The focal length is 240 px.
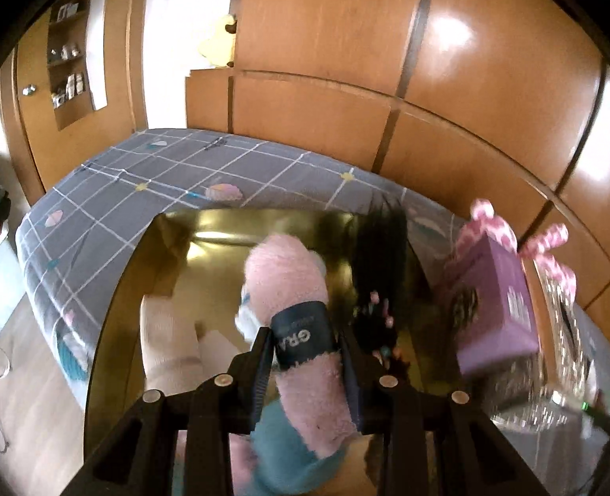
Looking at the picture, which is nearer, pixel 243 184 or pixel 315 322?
pixel 315 322

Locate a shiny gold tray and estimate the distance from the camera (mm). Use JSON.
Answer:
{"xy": [124, 281], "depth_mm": 172}

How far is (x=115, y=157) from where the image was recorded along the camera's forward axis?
17.64 inches

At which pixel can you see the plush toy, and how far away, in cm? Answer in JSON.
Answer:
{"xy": [505, 232], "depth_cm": 22.5}

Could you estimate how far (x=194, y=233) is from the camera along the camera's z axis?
0.877 ft

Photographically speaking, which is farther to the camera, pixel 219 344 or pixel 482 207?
pixel 482 207

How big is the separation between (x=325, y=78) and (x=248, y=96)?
201 mm

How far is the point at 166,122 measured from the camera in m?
1.319

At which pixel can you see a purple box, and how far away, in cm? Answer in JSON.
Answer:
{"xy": [501, 307], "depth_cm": 13.3}

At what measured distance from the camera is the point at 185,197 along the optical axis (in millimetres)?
343

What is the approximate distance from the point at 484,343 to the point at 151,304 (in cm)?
26.6

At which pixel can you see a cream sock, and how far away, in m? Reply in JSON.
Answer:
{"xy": [165, 335], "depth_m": 0.152}

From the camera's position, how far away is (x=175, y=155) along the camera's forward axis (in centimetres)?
44.9

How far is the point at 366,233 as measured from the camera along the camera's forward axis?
22.0cm

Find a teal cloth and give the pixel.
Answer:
[283,457]

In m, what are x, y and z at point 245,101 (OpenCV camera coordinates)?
(-0.145, -0.365, 0.509)

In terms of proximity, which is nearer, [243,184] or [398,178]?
[243,184]

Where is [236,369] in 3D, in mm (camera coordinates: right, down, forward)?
(-26, 45, 80)

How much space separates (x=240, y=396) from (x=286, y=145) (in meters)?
0.522

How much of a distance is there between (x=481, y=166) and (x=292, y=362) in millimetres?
490

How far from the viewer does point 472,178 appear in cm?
38.9

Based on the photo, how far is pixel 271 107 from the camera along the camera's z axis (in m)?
0.497

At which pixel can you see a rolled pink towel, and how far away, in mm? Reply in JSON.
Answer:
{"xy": [291, 279], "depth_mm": 124}
